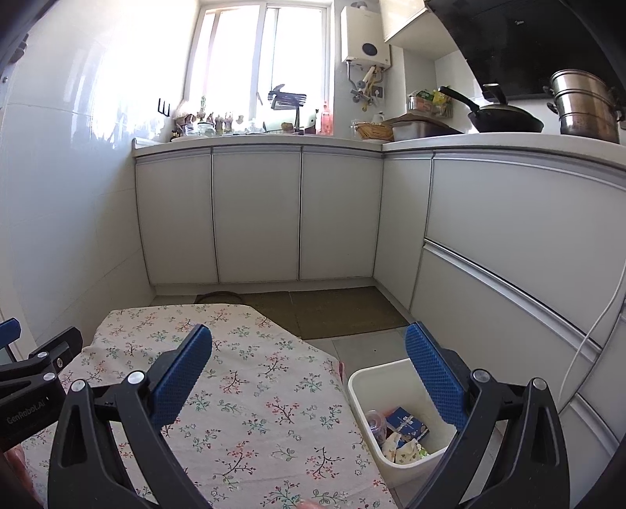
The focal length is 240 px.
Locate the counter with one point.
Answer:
[274,138]

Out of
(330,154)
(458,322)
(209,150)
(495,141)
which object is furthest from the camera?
(330,154)

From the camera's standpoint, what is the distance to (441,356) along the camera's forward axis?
0.079m

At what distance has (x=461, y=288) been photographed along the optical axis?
63.7 centimetres

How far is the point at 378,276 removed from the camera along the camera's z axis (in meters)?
1.230

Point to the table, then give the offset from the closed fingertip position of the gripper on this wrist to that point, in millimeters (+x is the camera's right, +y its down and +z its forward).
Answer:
[242,395], offset (-115, 200, 231)

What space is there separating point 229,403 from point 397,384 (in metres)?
0.341

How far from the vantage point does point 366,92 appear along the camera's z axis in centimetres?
137.7

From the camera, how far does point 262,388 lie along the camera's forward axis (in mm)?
380

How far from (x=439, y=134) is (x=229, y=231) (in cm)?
102.6

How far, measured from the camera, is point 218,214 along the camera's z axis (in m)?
1.038

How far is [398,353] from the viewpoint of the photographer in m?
0.827

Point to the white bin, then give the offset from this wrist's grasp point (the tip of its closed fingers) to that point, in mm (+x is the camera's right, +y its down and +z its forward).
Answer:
(362, 381), offset (103, 201, 288)

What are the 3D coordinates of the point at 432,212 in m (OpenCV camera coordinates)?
(0.443, -0.165, 0.766)

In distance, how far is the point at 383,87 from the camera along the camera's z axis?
139.7 centimetres

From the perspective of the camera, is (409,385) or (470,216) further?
(470,216)

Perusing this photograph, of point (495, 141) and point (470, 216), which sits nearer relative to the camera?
point (495, 141)

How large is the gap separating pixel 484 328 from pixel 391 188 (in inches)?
28.99

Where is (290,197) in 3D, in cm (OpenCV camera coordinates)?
(-7.9, -28.0, 107.2)

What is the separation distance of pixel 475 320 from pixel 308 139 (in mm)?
957
